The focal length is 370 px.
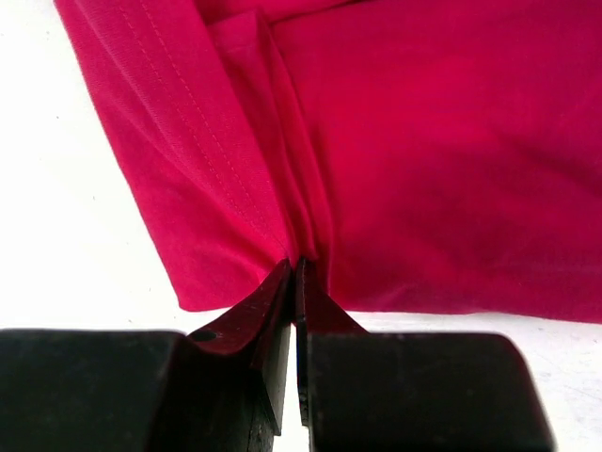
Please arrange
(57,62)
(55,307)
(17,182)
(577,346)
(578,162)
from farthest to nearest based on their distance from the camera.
1. (55,307)
2. (17,182)
3. (57,62)
4. (577,346)
5. (578,162)

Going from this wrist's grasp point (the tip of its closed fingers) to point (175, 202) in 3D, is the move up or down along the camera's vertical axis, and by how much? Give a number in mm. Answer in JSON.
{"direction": "up", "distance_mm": 27}

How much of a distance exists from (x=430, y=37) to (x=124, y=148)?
115 mm

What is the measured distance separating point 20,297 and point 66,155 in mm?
133

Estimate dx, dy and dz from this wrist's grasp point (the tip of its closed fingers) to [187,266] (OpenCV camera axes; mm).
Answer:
(-46, 0, 7)

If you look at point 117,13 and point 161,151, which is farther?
point 161,151

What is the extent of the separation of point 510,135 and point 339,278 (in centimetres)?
7.3

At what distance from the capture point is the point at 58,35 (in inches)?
5.89

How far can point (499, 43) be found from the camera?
3.77 inches

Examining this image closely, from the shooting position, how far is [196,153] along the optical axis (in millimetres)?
127

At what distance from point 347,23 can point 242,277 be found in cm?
9.9

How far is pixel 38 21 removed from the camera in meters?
0.150

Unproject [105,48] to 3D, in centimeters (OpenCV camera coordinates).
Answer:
(-6.8, -5.9, 12.2)

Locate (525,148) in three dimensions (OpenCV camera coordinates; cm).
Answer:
(6.2, -2.2, 10.5)

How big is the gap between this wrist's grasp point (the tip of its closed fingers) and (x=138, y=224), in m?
0.085

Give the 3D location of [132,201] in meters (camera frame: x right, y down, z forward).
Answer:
(-0.084, -0.010, 0.175)

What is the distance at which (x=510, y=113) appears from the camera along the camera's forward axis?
0.102 meters

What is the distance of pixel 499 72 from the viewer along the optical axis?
0.099 metres

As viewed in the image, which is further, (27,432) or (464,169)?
(464,169)

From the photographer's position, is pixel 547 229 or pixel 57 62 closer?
pixel 547 229

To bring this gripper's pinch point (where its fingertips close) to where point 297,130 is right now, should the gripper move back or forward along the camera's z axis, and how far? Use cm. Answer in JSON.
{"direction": "back", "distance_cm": 2.8}

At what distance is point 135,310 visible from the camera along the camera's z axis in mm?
209

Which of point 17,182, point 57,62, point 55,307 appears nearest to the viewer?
point 57,62

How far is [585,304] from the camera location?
0.119 meters

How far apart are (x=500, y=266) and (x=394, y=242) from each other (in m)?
0.035

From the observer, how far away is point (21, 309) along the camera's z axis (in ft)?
0.828
